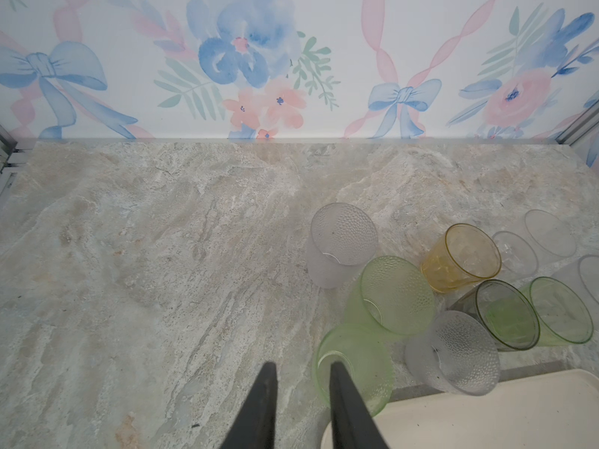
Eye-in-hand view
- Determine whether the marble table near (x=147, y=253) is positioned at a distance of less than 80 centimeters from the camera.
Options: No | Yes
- Yes
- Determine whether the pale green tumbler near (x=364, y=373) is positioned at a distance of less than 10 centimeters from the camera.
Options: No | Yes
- No
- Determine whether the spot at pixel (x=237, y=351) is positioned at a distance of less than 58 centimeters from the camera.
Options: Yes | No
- Yes
